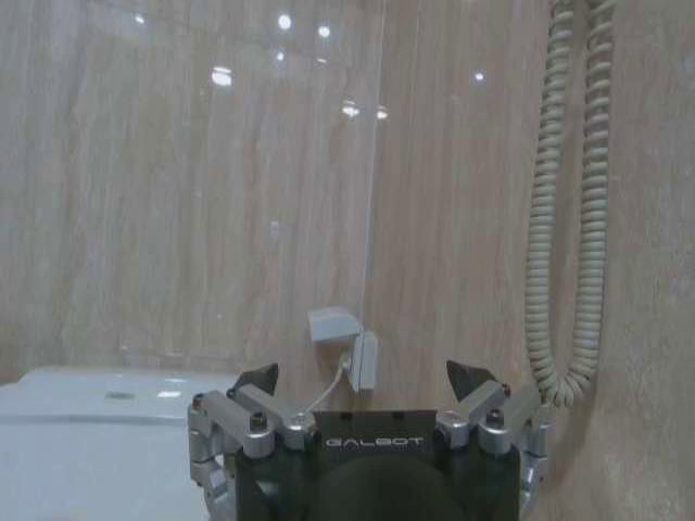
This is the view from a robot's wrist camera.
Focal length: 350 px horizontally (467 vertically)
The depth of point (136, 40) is 83.7 cm.
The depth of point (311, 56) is 93.1 cm.
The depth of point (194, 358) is 83.1 cm.
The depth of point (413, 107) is 72.2 cm.
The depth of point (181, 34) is 86.1 cm.
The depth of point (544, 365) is 26.4 cm.
